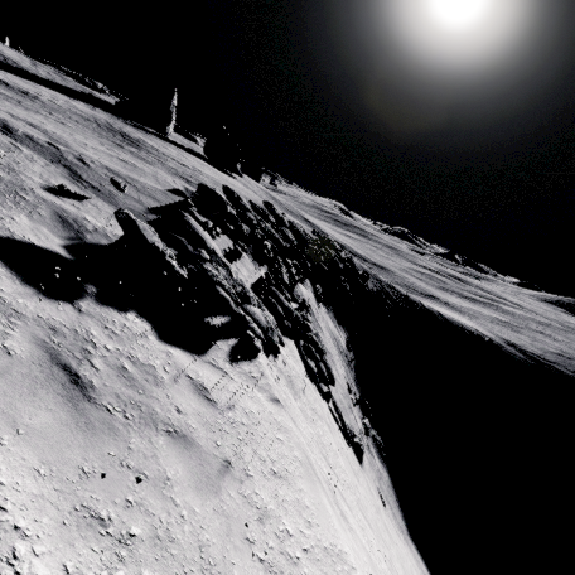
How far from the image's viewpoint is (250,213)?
20357 mm

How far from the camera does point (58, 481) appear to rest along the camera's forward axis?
3.11 metres

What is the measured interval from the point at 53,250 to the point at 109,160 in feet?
33.8

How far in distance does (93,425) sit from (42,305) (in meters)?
1.70

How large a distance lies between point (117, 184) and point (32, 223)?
3.75 meters

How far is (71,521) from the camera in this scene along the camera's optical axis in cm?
289

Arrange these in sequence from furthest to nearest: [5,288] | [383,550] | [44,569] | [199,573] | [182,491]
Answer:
1. [383,550]
2. [5,288]
3. [182,491]
4. [199,573]
5. [44,569]

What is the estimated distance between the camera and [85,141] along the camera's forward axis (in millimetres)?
16957

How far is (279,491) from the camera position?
521 cm

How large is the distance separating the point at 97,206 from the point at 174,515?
8.17 m

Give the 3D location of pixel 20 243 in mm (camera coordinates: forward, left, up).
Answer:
(5612, 3705, 579)

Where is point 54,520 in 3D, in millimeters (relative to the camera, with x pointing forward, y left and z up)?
(2797, 1700, -1702)

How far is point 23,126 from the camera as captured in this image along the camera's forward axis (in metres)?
13.2

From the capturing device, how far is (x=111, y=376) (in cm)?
456

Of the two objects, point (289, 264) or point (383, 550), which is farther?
point (289, 264)

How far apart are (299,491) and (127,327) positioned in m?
3.39

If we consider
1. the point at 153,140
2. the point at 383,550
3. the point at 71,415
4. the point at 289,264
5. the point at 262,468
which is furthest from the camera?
the point at 153,140

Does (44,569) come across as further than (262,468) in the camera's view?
No

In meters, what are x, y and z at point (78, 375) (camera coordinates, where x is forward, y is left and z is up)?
(4.20, 2.22, -0.94)

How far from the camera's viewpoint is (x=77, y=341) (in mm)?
4609

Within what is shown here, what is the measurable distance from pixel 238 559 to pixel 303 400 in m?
7.14

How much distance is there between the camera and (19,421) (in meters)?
3.28

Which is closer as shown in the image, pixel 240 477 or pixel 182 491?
pixel 182 491
